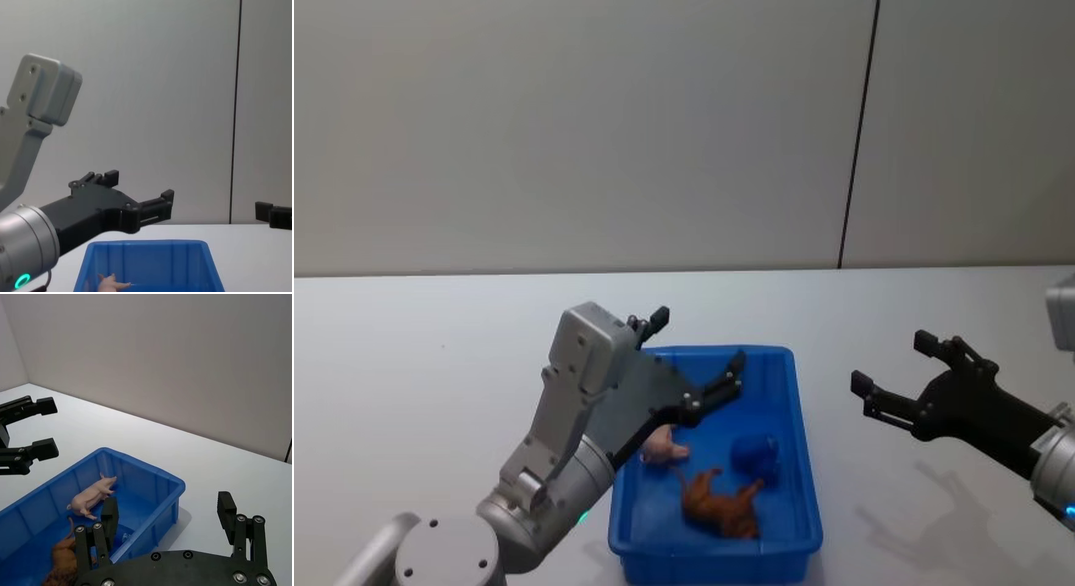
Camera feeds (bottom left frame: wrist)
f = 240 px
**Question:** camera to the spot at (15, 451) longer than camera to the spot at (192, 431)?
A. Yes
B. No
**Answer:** B

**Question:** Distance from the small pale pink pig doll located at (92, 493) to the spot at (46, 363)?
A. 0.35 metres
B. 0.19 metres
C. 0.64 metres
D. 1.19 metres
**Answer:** C

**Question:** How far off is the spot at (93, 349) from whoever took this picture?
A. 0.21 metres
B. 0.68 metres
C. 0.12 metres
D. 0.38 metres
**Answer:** B

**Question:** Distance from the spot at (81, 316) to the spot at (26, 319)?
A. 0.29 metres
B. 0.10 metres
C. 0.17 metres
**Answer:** A

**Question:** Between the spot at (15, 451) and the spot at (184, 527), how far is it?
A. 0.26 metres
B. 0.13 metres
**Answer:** A

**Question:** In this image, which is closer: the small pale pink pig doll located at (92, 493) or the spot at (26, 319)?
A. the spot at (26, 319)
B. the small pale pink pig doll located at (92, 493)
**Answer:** B

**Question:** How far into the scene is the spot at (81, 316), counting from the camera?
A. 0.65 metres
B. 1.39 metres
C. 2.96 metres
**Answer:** A

